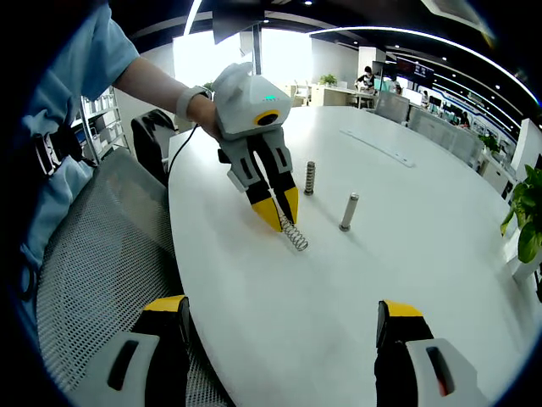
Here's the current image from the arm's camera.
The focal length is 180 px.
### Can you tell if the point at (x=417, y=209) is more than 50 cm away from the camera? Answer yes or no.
no

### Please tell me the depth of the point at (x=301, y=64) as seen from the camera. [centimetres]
345.2

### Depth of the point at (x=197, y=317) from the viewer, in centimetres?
16.0

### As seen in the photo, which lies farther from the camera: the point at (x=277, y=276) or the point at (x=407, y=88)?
point at (x=407, y=88)

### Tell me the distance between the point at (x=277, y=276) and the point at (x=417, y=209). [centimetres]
29.2

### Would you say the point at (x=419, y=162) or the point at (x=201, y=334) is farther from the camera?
point at (x=419, y=162)

